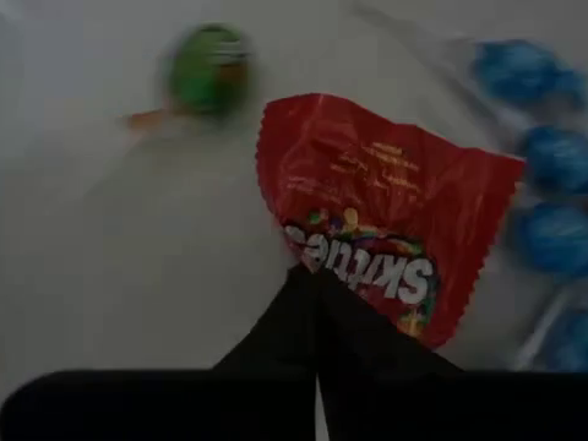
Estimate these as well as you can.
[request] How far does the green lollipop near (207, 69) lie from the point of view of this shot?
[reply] The camera is 12.9 centimetres from the green lollipop near (207, 69).
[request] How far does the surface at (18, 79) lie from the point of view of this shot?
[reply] The camera is 15.8 centimetres from the surface at (18, 79).
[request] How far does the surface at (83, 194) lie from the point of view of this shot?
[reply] The camera is 15.3 centimetres from the surface at (83, 194).
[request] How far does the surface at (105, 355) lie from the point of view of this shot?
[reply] The camera is 14.7 centimetres from the surface at (105, 355).
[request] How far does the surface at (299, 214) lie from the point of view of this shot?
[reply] The camera is 11.4 centimetres from the surface at (299, 214).
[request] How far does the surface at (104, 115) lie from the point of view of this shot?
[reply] The camera is 15.4 centimetres from the surface at (104, 115).
